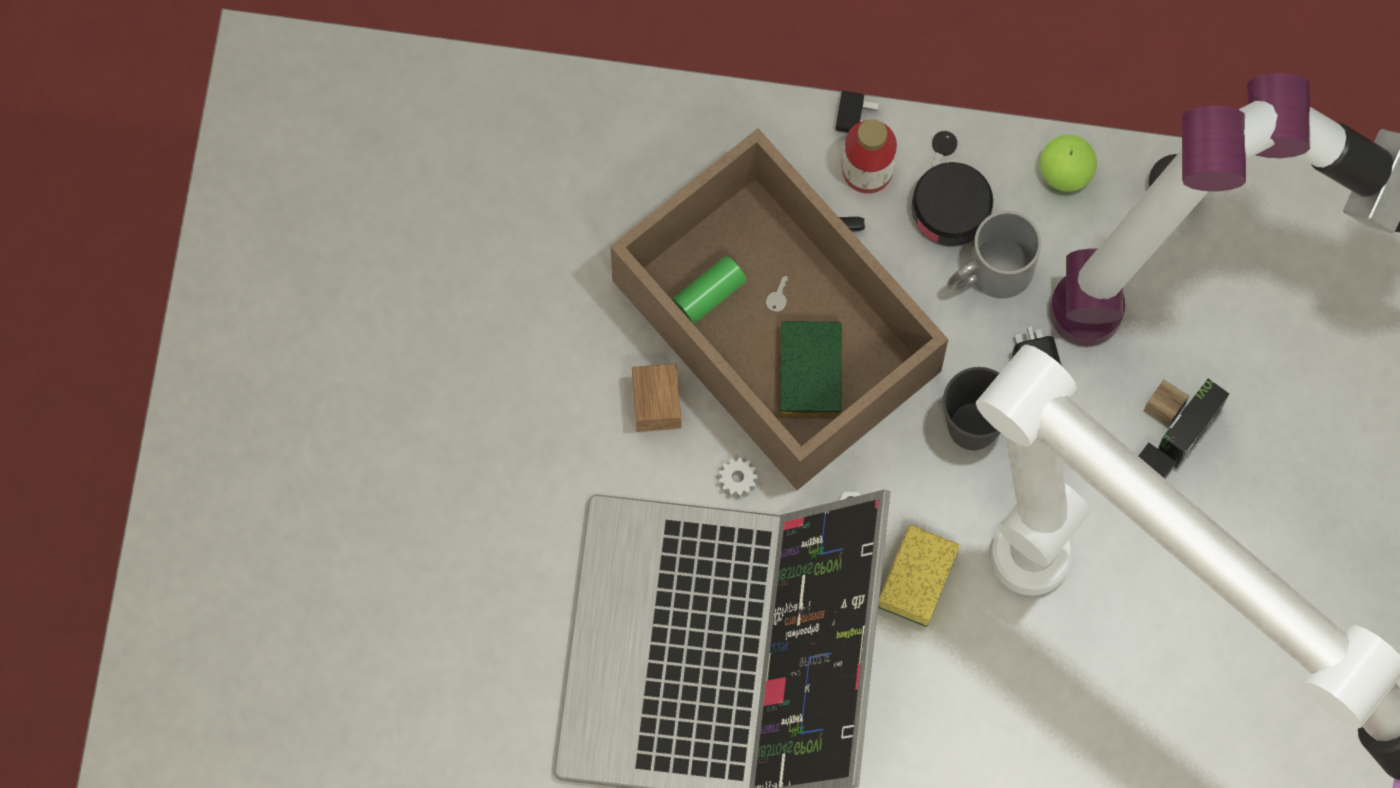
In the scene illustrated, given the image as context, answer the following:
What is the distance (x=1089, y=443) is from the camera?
355.6cm

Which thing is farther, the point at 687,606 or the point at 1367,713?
the point at 687,606

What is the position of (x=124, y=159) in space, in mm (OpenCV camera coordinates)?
(-739, -301, 5009)

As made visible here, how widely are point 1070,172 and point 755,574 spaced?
0.542 m

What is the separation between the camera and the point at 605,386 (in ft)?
13.441

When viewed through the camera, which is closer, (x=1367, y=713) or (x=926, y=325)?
(x=1367, y=713)

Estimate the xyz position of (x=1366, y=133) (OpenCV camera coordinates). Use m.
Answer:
(0.858, -0.335, 5.022)

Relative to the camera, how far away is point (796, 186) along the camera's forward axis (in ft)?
13.229

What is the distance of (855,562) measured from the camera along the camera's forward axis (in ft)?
12.818

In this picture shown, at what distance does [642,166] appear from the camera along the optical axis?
4.163 meters

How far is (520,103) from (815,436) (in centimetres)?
52.1

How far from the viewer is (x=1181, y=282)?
13.548 feet

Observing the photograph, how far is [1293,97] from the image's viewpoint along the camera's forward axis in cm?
363.5

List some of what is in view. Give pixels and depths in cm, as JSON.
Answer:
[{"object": "sponge", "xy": [810, 369], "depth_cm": 407.3}, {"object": "can", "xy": [951, 203], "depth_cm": 411.6}]

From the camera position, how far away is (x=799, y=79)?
504.0 cm

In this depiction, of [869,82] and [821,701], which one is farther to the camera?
[869,82]

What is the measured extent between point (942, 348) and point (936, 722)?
0.384 meters

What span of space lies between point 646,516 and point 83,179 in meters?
1.270
